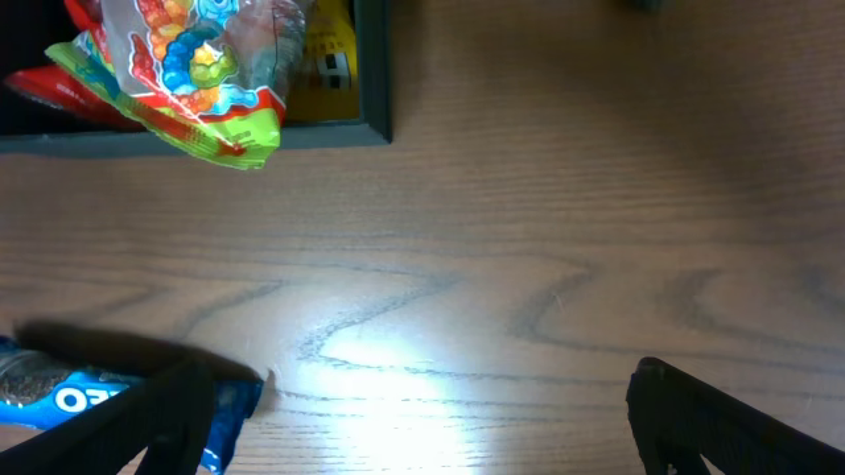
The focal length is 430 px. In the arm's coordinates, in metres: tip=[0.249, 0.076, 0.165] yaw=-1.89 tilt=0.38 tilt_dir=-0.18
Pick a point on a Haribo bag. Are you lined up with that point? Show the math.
Haribo bag: pixel (186, 65)
Where the gripper would land: (435, 277)
Offset right in the image: about -0.100 m
Offset up in the image: about 0.100 m
Image right, in the arm's axes = (cos(yaw), sin(yaw)) = (cos(-1.89), sin(-1.89)) = (-0.314, -0.949)
Image up, in the arm's axes = (-sin(yaw), cos(yaw)) = (0.949, -0.314)
Move = offset right * image right + offset up * image up = -0.100 * (-0.314, -0.949) + 0.100 * (0.949, -0.314) = (0.126, 0.064) m
New position = tip + move = (0.249, 0.076) + (0.126, 0.064) = (0.375, 0.140) m
Distance to move = sqrt(0.126^2 + 0.064^2) = 0.141 m
Lined up (within 0.02 m)? 0.141 >= 0.02, so no
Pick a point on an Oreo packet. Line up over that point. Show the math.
Oreo packet: pixel (50, 389)
Where the gripper would land: (435, 277)
Offset right in the image: about -0.229 m
Offset up in the image: about -0.066 m
Image right, in the arm's axes = (cos(yaw), sin(yaw)) = (cos(-1.89), sin(-1.89)) = (-0.314, -0.949)
Image up, in the arm's axes = (-sin(yaw), cos(yaw)) = (0.949, -0.314)
Move = offset right * image right + offset up * image up = -0.229 * (-0.314, -0.949) + (-0.066) * (0.949, -0.314) = (0.009, 0.238) m
New position = tip + move = (0.249, 0.076) + (0.009, 0.238) = (0.258, 0.314) m
Distance to move = sqrt(0.009^2 + 0.238^2) = 0.238 m
Lined up before the move (within 0.02 m)? 0.238 >= 0.02, so no
